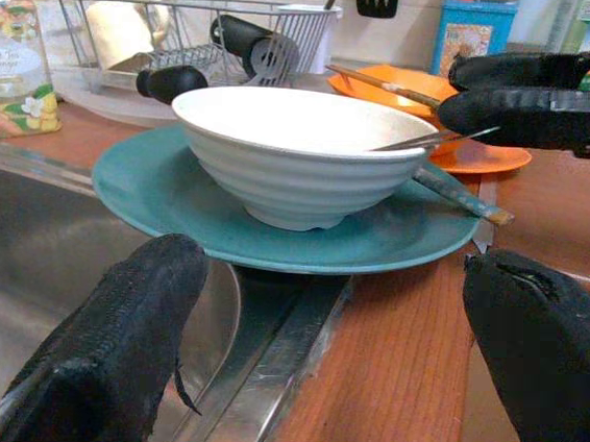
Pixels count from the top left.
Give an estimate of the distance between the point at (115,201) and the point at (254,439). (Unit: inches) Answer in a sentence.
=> The actual distance between the point at (115,201) and the point at (254,439) is close to 5.1 inches.
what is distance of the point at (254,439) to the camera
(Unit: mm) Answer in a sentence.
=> From the viewpoint of this photo, the point at (254,439) is 149 millimetres away.
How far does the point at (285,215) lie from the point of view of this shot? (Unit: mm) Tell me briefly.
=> The point at (285,215) sits 233 millimetres from the camera.
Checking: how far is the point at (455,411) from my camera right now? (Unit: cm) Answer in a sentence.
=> In camera coordinates, the point at (455,411) has a depth of 16.9 centimetres.
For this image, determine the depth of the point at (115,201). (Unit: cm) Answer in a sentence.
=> The camera is separated from the point at (115,201) by 20.8 centimetres.
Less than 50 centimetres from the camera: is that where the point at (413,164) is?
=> Yes.
